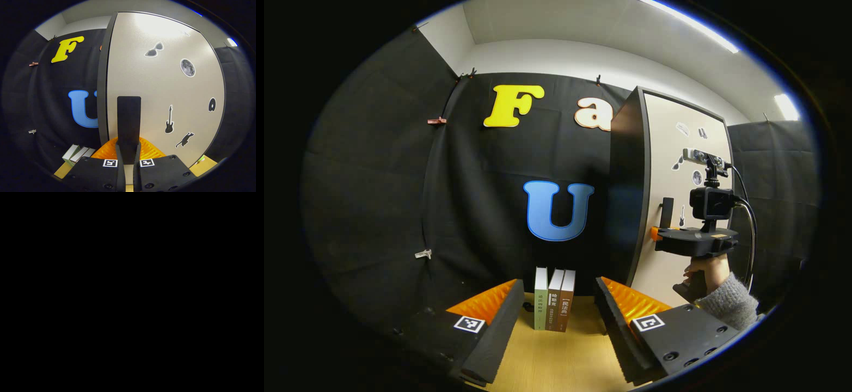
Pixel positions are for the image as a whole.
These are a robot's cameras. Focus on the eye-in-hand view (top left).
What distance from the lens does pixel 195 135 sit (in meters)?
0.136

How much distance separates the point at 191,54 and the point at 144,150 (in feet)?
0.760

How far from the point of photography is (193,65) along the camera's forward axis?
0.442ft

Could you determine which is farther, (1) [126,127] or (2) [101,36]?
(2) [101,36]

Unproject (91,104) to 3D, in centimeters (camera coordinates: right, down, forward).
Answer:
(-21.6, 5.4, 47.4)

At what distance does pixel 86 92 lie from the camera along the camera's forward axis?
0.464 metres

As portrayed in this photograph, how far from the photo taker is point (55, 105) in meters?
0.400

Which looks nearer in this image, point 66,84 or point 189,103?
point 189,103

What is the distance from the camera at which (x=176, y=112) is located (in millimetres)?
136

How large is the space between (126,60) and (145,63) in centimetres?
3.1

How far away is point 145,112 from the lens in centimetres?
13.6

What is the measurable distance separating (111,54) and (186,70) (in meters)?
0.148

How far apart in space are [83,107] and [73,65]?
0.325 meters

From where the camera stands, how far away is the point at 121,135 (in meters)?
0.104

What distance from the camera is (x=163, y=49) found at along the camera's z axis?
135 mm

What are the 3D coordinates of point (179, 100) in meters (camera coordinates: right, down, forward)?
(0.093, 0.010, 0.135)

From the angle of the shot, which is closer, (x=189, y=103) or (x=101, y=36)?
(x=189, y=103)
